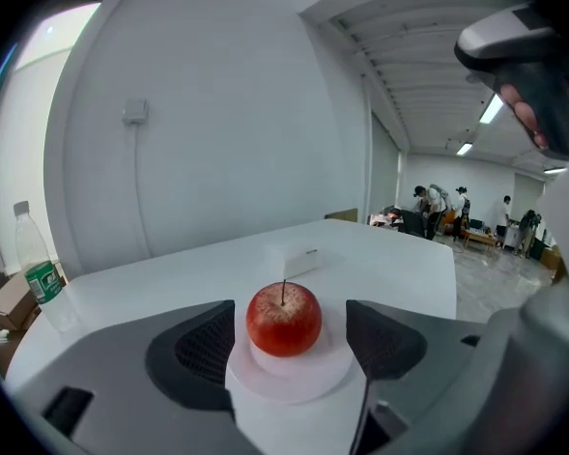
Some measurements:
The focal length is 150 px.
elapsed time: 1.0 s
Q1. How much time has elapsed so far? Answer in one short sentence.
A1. The elapsed time is 1.0 s.

Q2. Compared with the point at (210, 112), is the apple at (283, 319) closer to the camera?
A2. yes

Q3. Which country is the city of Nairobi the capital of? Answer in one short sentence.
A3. Nairobi is the capital of Kenya.

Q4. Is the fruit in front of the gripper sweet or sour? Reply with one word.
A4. Unknown

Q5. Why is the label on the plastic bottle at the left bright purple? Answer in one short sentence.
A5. The bottle's label is actually green, not purple.

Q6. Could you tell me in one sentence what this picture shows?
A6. A gripper reaches toward a red apple on a white table, with a bottle at the left and several people in the background of a large room.

